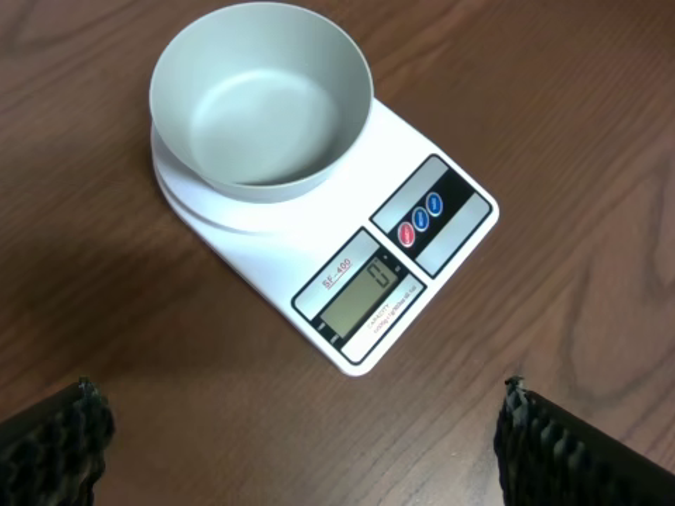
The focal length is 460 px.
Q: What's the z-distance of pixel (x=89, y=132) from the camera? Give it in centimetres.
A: 31.7 cm
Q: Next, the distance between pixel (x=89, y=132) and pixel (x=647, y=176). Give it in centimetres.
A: 40.7 cm
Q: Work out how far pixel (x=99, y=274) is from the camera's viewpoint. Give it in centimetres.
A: 28.5 cm
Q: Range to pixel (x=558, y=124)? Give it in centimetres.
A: 35.5 cm
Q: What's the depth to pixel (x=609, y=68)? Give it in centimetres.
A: 37.7 cm
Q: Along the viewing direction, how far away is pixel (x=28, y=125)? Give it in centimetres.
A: 31.4 cm
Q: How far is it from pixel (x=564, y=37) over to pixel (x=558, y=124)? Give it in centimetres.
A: 8.6 cm
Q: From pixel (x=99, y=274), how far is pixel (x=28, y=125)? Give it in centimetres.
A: 13.0 cm
